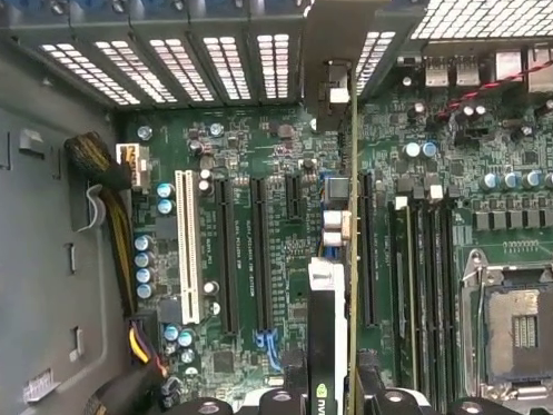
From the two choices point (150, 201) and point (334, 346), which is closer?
point (334, 346)

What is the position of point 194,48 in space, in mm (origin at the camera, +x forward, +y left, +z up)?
(178, 32, 63)

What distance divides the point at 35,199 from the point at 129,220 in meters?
0.079

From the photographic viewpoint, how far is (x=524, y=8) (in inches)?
7.56

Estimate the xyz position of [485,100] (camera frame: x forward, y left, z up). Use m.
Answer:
(0.256, -0.125, 0.064)

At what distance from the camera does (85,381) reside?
209 millimetres

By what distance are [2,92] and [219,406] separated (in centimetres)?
13.6

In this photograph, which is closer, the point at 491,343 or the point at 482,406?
the point at 482,406

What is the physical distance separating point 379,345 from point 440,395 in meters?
0.047

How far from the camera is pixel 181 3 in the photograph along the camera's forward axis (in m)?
0.153

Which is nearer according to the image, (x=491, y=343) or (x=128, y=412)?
(x=128, y=412)

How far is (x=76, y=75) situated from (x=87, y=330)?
11.9cm

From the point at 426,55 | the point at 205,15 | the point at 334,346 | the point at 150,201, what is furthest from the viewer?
the point at 150,201

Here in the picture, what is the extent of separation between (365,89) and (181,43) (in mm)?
109

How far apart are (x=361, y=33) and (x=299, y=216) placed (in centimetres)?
13.6

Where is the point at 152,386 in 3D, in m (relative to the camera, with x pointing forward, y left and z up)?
(0.207, 0.058, -0.085)

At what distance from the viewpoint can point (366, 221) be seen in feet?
0.842

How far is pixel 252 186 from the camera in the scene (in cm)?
25.2

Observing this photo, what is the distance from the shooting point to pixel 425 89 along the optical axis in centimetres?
25.8

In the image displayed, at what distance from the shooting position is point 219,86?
225 millimetres

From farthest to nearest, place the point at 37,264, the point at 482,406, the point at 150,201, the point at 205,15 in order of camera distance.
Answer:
the point at 150,201 > the point at 37,264 > the point at 205,15 > the point at 482,406

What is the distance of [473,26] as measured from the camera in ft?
0.692

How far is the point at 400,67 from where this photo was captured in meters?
0.249
